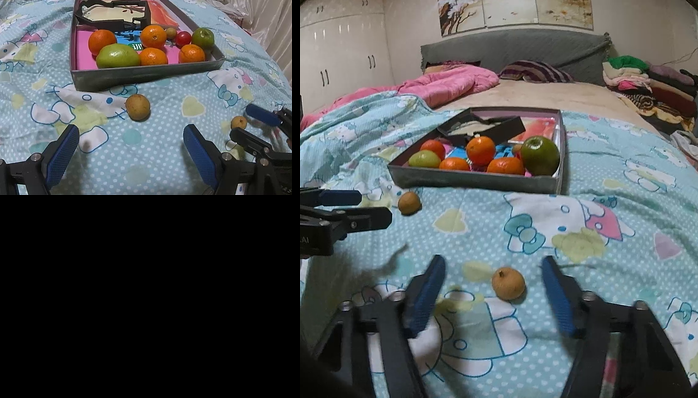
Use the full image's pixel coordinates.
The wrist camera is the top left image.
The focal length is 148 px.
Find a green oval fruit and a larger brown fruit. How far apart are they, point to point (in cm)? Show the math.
Green oval fruit: at (117, 55), depth ≈ 15.8 cm
Larger brown fruit: at (138, 107), depth ≈ 14.8 cm
Gap across the image ≈ 5.8 cm
Depth gap = 15.8 - 14.8 = 1.0 cm
Distance = sqrt(gap across the image^2 + depth gap^2) = sqrt(5.8^2 + 1.0^2) = 5.9 cm
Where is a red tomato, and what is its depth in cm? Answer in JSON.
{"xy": [183, 38], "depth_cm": 23.3}
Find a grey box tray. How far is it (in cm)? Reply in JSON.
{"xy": [146, 75], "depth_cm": 17.2}
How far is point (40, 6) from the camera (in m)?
0.301
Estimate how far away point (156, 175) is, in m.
0.116
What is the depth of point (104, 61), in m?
0.158
